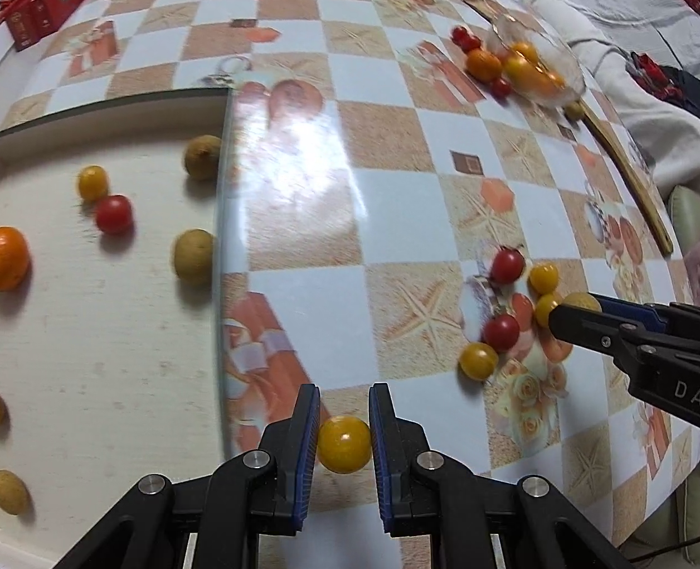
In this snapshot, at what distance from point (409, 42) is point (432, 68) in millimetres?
46

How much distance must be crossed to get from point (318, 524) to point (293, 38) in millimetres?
361

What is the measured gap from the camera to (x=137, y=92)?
0.202 meters

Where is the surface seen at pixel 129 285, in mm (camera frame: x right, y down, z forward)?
(-119, -1, 158)

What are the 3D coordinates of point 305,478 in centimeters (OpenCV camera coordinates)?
(-1.1, 4.8, 7.6)

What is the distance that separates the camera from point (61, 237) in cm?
15.3

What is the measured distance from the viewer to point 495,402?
18.6 cm

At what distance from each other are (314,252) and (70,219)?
0.157 metres

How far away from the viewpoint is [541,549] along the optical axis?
44mm

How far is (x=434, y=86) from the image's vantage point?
26.0cm

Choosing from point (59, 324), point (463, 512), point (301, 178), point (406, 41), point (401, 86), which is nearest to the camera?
point (463, 512)

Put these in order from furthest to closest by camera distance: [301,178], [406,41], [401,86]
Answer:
[406,41]
[401,86]
[301,178]

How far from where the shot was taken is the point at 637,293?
24.8cm

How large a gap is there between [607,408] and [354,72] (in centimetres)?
33.8

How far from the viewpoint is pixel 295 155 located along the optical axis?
0.208m

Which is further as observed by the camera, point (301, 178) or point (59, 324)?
point (301, 178)

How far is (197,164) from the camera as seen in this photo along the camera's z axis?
6.65 inches

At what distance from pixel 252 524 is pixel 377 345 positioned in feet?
0.424

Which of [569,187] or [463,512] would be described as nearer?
[463,512]

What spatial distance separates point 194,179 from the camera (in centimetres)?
18.5

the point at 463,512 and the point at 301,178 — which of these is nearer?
the point at 463,512

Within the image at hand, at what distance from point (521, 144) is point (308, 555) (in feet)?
1.128

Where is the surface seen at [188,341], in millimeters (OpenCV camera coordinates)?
(-81, 28, 158)
